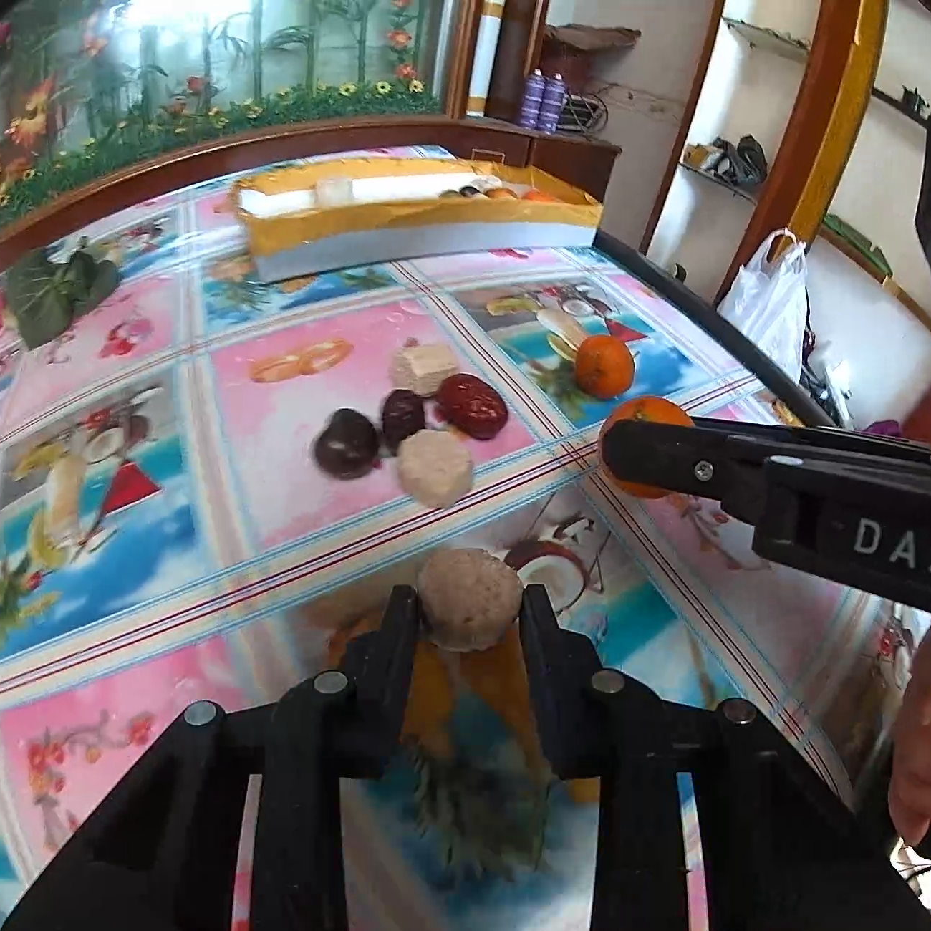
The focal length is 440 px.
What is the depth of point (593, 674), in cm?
7.9
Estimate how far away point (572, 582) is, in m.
0.152
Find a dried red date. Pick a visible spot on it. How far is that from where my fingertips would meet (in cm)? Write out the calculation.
Where the fingertips would meet: at (468, 596), depth ~ 13.1 cm
Dried red date: at (469, 402), depth ~ 17.6 cm
Ahead = object depth - fingertip depth = 17.6 - 13.1 = 4.5 cm
Right of the fingertips ~ 0.0 cm
Down from the fingertips ~ -6.7 cm
Total distance = sqrt(ahead**2 + right**2 + down**2) = sqrt(4.5**2 + 0.0**2 + (-6.7)**2) = 8.1 cm
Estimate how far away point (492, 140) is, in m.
1.057
